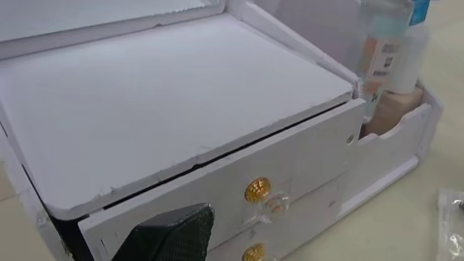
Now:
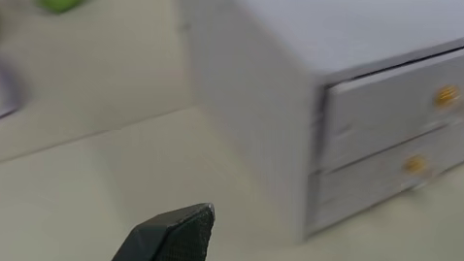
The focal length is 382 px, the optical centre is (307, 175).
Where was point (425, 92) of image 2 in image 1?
[238, 187]
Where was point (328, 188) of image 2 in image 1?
out of view
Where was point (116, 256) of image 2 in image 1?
on the gripper
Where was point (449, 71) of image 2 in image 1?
[264, 159]
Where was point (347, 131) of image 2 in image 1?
hidden
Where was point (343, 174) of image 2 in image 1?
out of view
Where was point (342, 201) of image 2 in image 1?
out of view
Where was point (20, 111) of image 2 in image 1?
out of view
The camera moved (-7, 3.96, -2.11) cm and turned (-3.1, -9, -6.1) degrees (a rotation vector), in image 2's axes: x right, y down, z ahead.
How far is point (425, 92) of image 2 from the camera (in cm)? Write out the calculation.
Same point in image 1: (238, 187)
Lens distortion: small
Corrected for the turn = (238, 187) rotated by (3.1, 9, 6.1) degrees = (299, 162)
Shift in x = 299 − 425 = -126 px
Pixels from centre = 299 − 307 = -8 px
Depth = (focal length × move right − pixels from centre × move ahead) / shift = (382 × (-7) − (-8) × (-2.11)) / (-126) = (-2674 − 16.88) / (-126) = -2690.88 / (-126) = 21.4 cm
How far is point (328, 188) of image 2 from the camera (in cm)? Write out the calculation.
Same point in image 1: out of view, so can't triangulate
Depth by eye ≈ 21.5 cm
